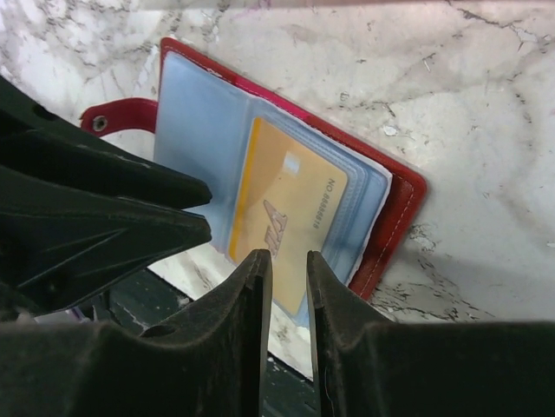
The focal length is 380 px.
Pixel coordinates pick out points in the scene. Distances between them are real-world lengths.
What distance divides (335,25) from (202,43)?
0.080 meters

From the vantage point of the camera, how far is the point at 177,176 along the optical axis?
0.186m

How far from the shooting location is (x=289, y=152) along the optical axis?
0.164 metres

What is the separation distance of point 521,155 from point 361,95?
60 millimetres

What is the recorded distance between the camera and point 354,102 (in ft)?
0.476

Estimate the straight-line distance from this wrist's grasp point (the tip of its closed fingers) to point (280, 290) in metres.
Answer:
0.048

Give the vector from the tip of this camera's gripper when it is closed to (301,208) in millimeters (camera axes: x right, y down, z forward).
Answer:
(6, -20, 18)

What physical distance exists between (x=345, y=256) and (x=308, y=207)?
0.027 m

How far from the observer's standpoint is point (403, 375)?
30mm

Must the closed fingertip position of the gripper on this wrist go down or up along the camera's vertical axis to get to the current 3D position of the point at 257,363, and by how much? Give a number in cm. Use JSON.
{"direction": "down", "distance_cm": 2.2}

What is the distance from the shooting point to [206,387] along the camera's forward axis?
5.4 cm

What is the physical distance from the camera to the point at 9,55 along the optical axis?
380mm

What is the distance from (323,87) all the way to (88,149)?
0.344 feet

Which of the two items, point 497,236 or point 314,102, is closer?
point 497,236

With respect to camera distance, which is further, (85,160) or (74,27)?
(74,27)

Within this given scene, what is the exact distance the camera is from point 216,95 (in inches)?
7.29

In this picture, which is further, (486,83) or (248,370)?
(486,83)

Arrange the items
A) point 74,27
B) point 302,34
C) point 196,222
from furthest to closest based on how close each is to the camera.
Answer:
1. point 74,27
2. point 196,222
3. point 302,34

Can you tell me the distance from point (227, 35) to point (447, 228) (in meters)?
0.132

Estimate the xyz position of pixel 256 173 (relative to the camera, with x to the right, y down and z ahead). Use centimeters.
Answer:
(-1.0, -1.7, 18.1)

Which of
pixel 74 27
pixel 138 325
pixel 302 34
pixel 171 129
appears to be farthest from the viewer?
pixel 138 325

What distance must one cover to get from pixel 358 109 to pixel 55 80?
294 millimetres

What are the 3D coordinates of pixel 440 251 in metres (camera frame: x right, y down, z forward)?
(0.062, 0.016, 0.139)

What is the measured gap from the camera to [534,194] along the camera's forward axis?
0.367 ft

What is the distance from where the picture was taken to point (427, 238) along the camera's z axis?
141mm

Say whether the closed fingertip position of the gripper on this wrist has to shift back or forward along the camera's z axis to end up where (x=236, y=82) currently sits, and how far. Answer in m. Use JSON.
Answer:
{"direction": "forward", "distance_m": 0.033}

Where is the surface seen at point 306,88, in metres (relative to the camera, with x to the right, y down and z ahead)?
(0.012, -0.051, 0.158)
